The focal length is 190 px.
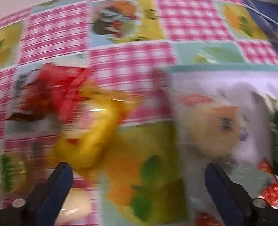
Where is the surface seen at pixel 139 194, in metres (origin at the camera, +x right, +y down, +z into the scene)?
(0.001, 0.083, 0.179)

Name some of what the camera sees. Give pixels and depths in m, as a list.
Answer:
- yellow snack (85, 139): 0.160 m

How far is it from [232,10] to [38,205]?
436 millimetres

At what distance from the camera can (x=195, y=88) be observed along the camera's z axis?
229mm

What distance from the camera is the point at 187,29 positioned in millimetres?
284

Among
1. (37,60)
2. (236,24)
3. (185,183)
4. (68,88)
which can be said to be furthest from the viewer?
(236,24)

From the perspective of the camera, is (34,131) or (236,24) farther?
(236,24)

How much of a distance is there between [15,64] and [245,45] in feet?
1.29

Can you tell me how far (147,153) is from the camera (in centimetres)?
19.8

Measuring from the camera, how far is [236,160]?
165 mm

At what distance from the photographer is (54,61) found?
0.25 m

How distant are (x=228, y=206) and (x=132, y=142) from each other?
0.14 metres

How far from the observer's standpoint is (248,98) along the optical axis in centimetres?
22.6

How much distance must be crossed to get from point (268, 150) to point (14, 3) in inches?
20.99

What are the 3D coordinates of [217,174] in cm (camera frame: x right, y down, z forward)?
(4.4, 3.5, 9.6)

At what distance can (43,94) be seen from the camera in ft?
0.57

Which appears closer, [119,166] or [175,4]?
[119,166]

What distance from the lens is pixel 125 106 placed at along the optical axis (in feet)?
0.67
